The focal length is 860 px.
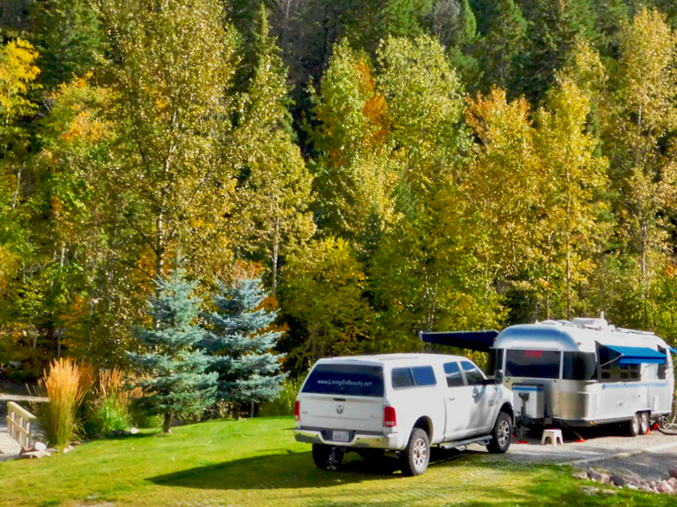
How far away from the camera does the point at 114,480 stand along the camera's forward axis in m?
14.7

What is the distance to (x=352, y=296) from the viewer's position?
37598mm

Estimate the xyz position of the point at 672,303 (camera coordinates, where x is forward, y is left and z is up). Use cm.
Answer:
(3477, -1372, -208)

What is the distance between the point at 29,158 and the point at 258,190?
97.0 ft

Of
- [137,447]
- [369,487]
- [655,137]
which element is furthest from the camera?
[655,137]

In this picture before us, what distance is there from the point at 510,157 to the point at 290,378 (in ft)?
45.3

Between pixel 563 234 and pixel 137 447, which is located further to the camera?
pixel 563 234

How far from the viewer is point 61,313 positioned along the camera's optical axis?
46465 millimetres

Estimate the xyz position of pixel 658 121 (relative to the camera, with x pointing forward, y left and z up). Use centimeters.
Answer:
(4382, -1660, 684)

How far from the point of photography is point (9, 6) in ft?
241

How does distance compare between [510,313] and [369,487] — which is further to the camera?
[510,313]

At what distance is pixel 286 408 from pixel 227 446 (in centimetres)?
955

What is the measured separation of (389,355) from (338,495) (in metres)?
3.22

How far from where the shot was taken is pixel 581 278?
120ft

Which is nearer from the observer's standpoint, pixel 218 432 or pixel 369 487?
pixel 369 487

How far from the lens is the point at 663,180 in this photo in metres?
42.0

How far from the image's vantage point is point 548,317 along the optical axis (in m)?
36.5

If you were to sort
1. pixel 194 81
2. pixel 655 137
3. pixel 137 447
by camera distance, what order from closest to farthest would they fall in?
pixel 137 447 < pixel 194 81 < pixel 655 137

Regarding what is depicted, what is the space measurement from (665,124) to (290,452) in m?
33.7

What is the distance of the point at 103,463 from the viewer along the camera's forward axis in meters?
17.0

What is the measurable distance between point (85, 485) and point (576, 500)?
797 centimetres

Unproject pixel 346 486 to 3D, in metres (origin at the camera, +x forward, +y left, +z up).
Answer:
(13.85, -0.13, -3.77)

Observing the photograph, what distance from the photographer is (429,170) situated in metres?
50.1
